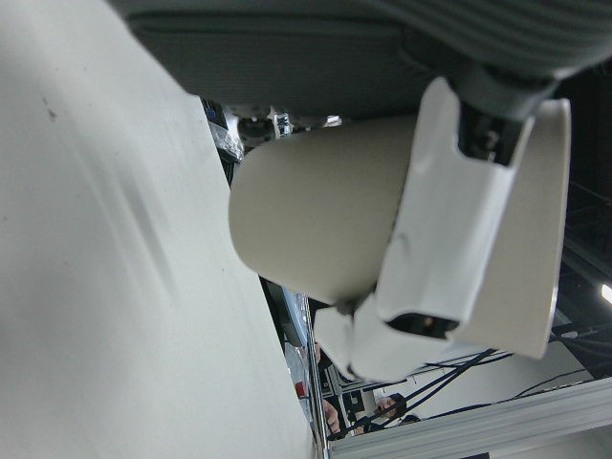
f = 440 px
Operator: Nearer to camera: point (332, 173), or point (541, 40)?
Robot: point (541, 40)
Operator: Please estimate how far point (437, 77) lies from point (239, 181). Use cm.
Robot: about 6.5 cm
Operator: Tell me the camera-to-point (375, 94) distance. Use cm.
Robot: about 9.0 cm
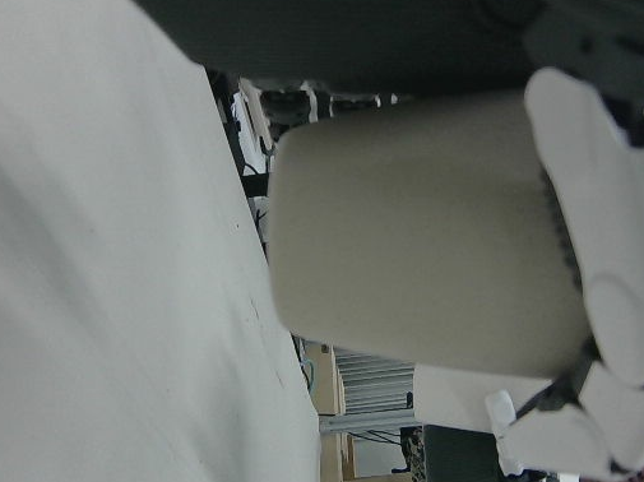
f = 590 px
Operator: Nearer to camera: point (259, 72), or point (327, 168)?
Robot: point (259, 72)
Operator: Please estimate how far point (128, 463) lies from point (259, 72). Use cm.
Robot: about 33.9 cm
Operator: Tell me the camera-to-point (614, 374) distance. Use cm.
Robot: about 8.4 cm
